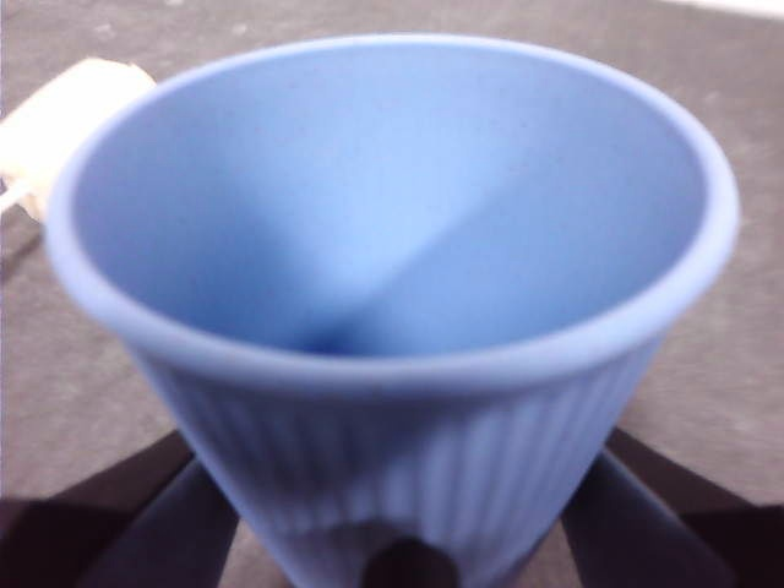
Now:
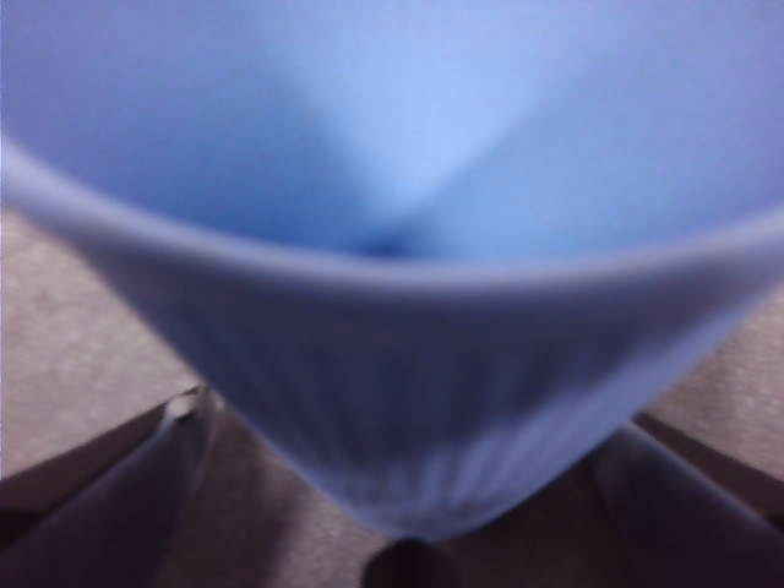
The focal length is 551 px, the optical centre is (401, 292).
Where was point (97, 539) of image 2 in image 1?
on the gripper
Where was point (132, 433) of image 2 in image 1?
on the gripper
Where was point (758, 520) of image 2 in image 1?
on the gripper
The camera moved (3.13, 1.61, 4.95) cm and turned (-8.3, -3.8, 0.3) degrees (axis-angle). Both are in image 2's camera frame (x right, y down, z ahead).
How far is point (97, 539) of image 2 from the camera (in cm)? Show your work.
Same point in image 1: it moves with the camera, so can't triangulate
Depth by eye ≈ 7.9 cm
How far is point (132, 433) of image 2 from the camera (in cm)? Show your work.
Same point in image 1: it moves with the camera, so can't triangulate
Depth by eye ≈ 10.1 cm
